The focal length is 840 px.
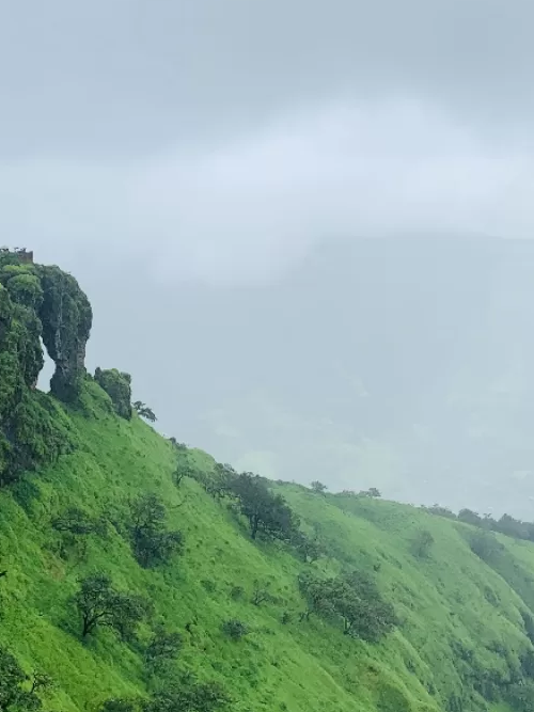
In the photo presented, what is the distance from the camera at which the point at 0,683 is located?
5149 centimetres

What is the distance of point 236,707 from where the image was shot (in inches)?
2919

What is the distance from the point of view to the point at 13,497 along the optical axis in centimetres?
7614

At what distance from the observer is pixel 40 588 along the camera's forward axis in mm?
69798

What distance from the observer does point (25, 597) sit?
67.5 m

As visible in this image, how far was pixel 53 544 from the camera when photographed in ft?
249

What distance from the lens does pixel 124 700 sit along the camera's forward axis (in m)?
63.3

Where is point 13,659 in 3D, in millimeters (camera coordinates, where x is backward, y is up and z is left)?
(-56080, -20628, 17346)

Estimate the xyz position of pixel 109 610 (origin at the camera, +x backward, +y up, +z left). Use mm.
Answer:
(-71232, -21726, 13634)

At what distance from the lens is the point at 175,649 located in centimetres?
7604

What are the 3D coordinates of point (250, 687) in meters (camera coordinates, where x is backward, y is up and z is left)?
(-78.41, -30.57, 1.79)

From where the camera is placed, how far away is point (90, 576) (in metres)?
73.3
